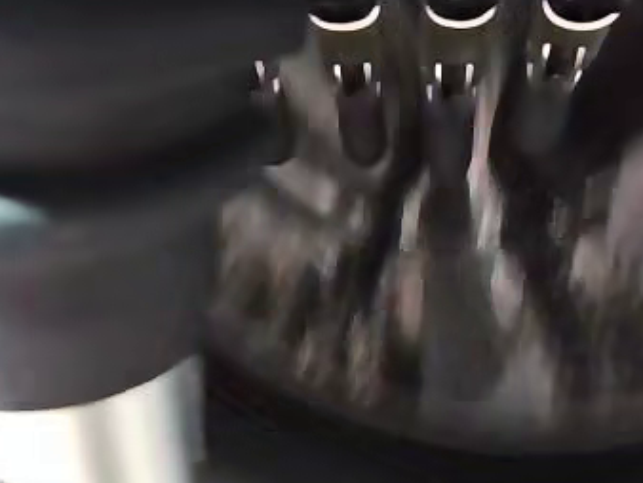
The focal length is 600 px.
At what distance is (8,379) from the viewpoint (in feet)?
0.194

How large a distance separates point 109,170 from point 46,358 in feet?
0.066

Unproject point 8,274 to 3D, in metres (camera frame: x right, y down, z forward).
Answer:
(-0.025, 0.003, 0.051)

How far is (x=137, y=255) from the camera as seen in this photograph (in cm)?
5.6

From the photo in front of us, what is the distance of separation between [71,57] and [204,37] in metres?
0.011

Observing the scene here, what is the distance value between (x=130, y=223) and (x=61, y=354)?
16mm

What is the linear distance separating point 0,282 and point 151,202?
0.54 inches

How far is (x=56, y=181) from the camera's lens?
0.164 feet

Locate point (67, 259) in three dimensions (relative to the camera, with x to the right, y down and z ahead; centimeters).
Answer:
(-2.1, 0.2, 5.2)

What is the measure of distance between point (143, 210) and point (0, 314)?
0.016 metres

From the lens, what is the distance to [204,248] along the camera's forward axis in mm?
62

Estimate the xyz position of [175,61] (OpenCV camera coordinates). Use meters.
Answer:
(-0.011, -0.014, 0.050)

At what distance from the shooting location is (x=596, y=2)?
0.103 metres

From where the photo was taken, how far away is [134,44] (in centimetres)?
4.7

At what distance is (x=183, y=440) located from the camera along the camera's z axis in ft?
0.240

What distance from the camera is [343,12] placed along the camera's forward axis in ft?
0.355

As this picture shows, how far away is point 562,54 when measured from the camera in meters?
0.121
